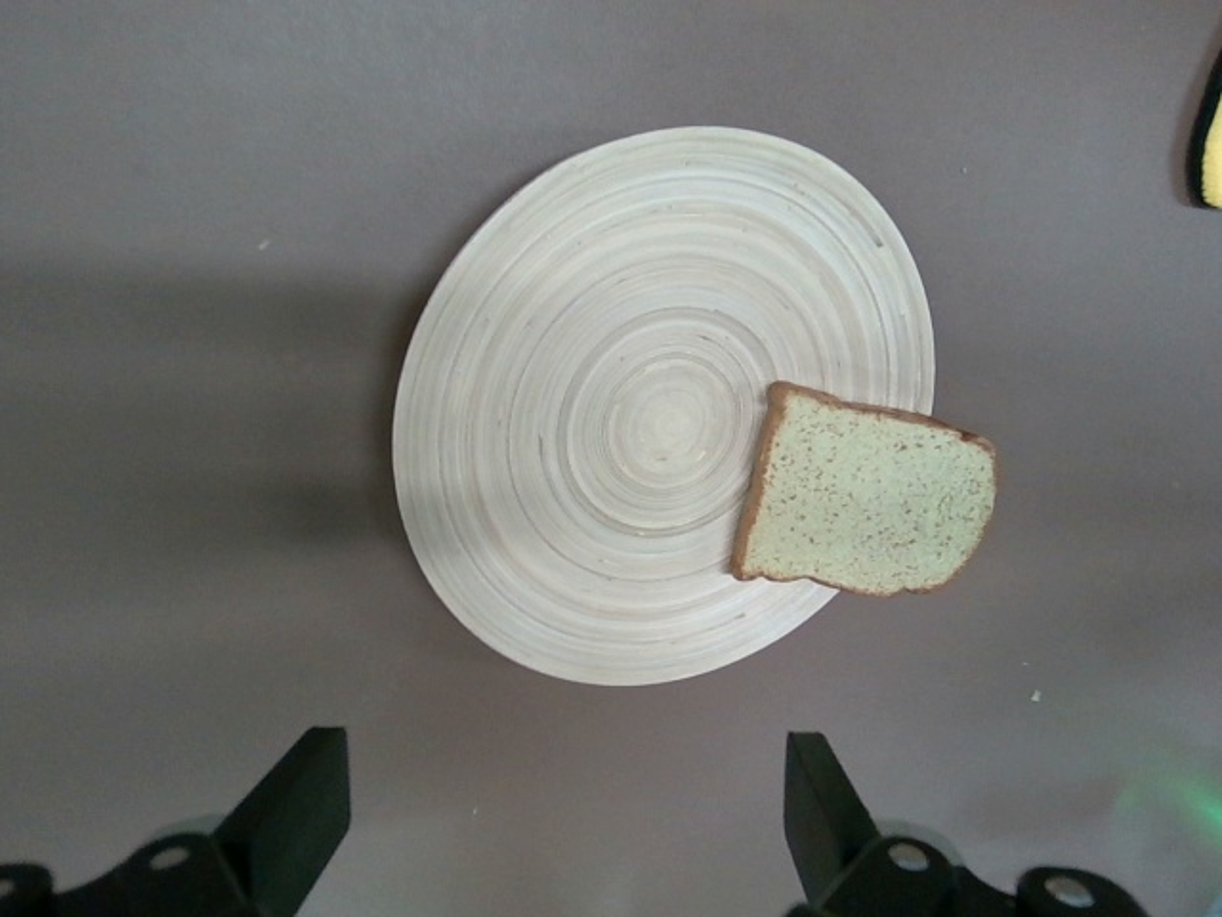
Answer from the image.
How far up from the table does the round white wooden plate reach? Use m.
0.039 meters.
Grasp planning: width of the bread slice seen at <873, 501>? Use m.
0.140 meters.
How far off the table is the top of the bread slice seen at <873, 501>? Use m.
0.069 meters.
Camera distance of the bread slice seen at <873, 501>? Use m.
0.416 meters.
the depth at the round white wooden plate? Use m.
0.377 meters.
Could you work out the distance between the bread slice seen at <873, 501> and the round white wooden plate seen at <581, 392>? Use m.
0.177 meters.
